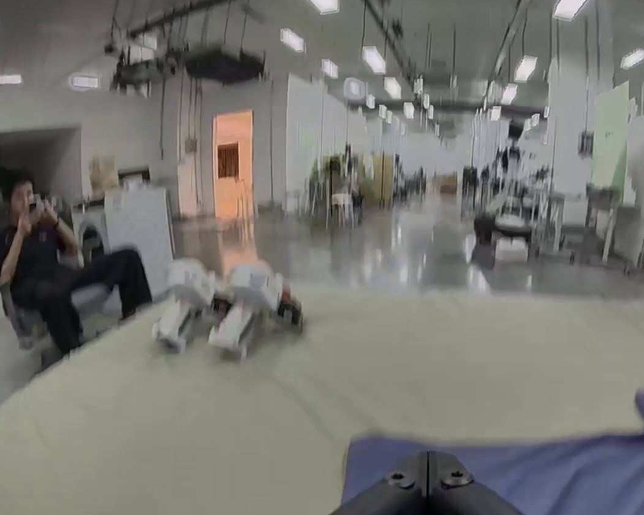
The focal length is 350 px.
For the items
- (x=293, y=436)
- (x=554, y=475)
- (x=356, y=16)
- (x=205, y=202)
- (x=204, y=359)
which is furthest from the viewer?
(x=205, y=202)

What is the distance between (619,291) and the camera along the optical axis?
2.104 m

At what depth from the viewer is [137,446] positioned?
440 millimetres

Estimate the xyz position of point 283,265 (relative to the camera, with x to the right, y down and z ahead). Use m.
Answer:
(-0.388, 0.075, 3.558)

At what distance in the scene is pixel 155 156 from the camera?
690.8 cm

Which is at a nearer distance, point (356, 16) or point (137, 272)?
point (137, 272)

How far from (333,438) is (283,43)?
800.4 centimetres

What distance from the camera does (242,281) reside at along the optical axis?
2.408ft

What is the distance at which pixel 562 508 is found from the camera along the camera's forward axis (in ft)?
0.806

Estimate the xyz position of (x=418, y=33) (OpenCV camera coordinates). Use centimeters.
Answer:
(169.4, -488.8, 639.2)

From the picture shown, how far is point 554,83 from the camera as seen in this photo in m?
4.465

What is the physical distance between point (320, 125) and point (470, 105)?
3.213 metres

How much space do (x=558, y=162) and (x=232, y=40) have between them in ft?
21.332

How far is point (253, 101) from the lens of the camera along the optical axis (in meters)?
6.894

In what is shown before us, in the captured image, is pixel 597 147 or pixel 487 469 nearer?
pixel 487 469

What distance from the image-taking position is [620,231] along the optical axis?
2.997m

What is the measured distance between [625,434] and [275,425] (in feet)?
1.728

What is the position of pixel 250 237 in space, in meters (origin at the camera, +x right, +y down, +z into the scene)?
(-1.053, -0.295, 5.090)

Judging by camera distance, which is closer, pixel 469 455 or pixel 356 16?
pixel 469 455

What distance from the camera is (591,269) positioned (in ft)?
8.895

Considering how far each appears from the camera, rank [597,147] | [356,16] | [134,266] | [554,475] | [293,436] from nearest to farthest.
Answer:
[554,475] < [293,436] < [134,266] < [597,147] < [356,16]

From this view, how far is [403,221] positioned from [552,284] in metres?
3.307

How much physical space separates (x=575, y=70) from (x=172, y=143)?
7.683 m
